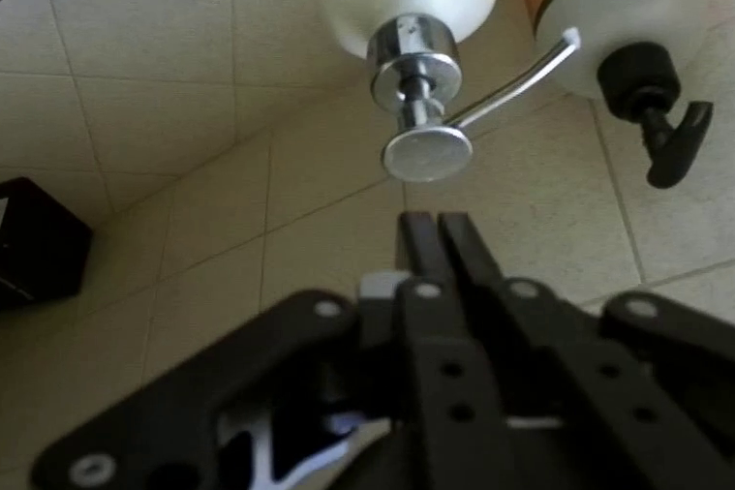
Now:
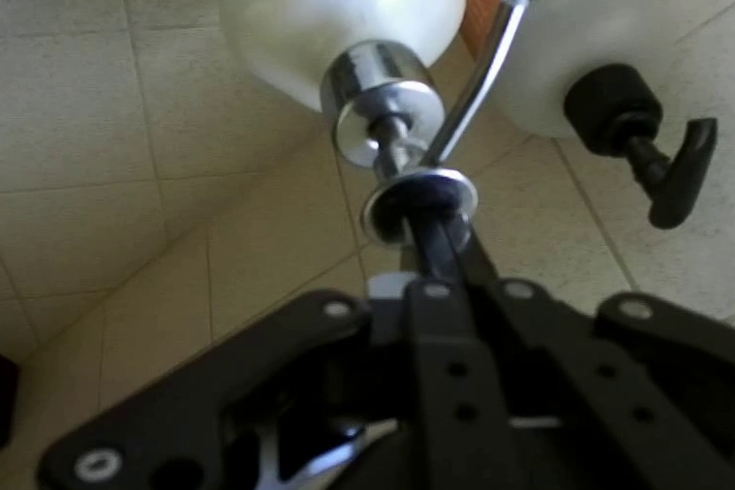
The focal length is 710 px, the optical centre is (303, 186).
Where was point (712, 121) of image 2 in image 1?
[708, 105]
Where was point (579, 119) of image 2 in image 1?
[608, 86]
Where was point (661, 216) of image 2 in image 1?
[658, 178]
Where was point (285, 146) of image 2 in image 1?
[351, 70]
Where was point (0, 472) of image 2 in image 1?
[70, 315]
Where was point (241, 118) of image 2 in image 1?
[316, 40]
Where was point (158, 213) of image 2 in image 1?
[230, 114]
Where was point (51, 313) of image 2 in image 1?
[126, 188]
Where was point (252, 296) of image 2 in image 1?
[304, 198]
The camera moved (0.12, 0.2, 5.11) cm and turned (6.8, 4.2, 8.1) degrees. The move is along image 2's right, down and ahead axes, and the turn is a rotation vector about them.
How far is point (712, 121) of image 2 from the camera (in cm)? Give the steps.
Match in image 1: (708, 105)
Lens distortion: small
Corrected for the turn = (708, 105) rotated by (-6.8, -4.2, -8.1) degrees = (629, 141)
Shift in x = 629 - 712 = -83 px
Pixels from centre = 629 - 303 = 326 px
Depth = (focal length * move right - pixels from centre * move ahead) / shift = (710 * 0.12 - 326 * 5.11) / (-83) = (85.2 - 1665.86) / (-83) = -1580.66 / (-83) = 19.0 cm
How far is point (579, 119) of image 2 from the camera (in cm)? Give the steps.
Match in image 1: (608, 86)
Lens distortion: small
Corrected for the turn = (608, 86) rotated by (-6.8, -4.2, -8.1) degrees = (534, 136)
Shift in x = 534 - 579 = -45 px
Pixels from centre = 534 - 303 = 231 px
Depth = (focal length * move right - pixels from centre * move ahead) / shift = (710 * 0.12 - 231 * 5.11) / (-45) = (85.2 - 1180.41) / (-45) = -1095.21 / (-45) = 24.3 cm
